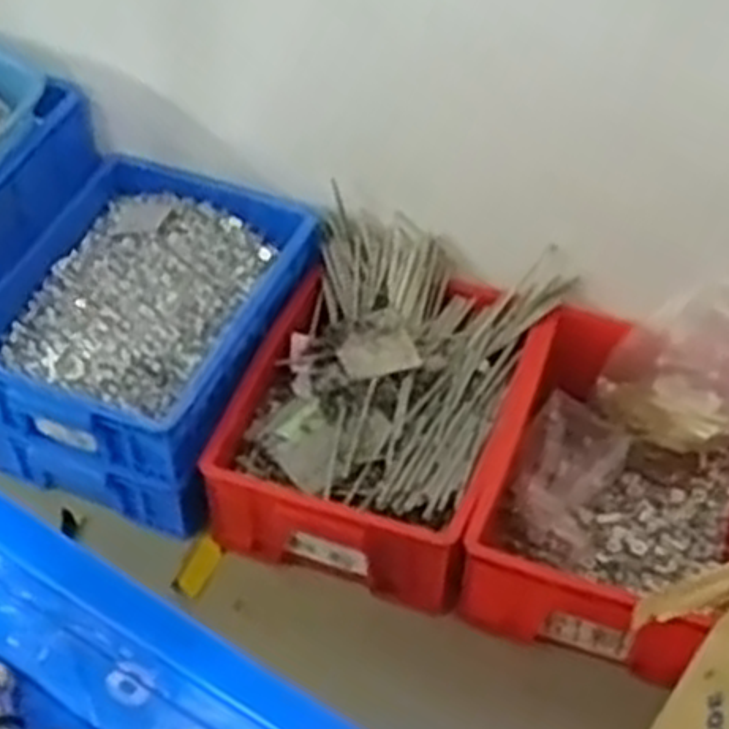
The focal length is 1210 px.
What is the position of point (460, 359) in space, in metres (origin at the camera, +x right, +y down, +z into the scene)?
(0.122, -0.003, 1.545)

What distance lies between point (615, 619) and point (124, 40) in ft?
3.32

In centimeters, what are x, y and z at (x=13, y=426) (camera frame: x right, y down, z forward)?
(-42.6, 7.7, 146.1)

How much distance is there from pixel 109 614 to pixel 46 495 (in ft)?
3.88

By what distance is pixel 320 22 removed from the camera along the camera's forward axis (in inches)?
63.80

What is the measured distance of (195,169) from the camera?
71.22 inches

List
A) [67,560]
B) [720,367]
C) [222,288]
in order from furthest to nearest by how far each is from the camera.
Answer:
[222,288]
[720,367]
[67,560]

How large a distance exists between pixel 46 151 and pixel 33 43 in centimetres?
17.2

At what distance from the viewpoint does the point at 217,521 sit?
4.680 feet

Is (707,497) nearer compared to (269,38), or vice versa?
(707,497)

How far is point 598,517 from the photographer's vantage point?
1.49m

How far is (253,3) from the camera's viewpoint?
1603 millimetres

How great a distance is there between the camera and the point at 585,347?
1525 mm

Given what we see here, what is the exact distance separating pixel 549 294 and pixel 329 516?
1.358 feet

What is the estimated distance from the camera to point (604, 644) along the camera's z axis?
4.355 feet

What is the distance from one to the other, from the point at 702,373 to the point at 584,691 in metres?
0.41

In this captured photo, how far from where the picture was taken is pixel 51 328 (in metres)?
1.49

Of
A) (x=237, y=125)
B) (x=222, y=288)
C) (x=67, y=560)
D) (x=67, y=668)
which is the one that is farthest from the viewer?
(x=237, y=125)

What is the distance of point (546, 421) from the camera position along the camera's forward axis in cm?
160.5

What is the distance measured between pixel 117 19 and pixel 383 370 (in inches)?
23.38

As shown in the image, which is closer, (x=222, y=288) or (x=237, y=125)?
(x=222, y=288)

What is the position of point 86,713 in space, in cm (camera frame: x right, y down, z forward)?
(-10.7, 13.4, 44.9)

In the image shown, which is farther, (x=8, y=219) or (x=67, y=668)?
(x=8, y=219)
